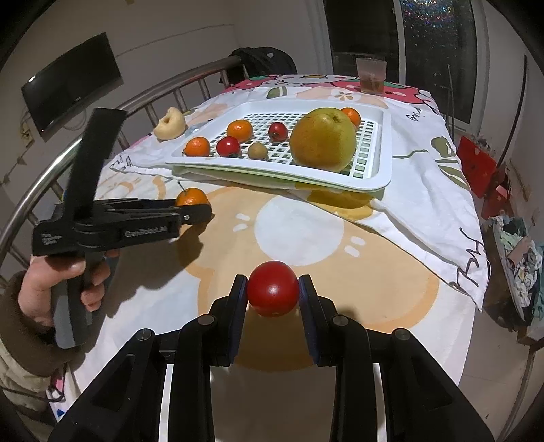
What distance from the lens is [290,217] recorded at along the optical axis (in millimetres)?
206

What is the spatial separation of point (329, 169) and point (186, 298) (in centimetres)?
18.3

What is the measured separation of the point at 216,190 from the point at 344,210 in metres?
0.160

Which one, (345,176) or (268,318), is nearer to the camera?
(268,318)

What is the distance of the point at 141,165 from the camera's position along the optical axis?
356mm

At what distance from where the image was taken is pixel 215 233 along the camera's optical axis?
21.1cm

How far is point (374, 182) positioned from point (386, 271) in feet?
0.255

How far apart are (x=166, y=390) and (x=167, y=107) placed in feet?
6.578

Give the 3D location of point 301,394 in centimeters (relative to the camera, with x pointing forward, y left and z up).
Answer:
(10.4, -2.0, -11.1)

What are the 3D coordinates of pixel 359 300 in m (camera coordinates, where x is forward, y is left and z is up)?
(0.141, -0.068, -0.056)

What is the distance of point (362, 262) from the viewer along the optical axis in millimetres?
161

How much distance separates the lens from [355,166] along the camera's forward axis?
8.78 inches

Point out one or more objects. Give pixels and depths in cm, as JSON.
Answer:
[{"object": "red tomato", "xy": [273, 288], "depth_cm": 10.6}]

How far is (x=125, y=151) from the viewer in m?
0.427

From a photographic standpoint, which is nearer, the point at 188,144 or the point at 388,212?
the point at 388,212

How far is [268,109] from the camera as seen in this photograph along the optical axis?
1.299 feet

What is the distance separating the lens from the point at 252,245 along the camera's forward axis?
192 millimetres

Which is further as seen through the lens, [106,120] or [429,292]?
[429,292]
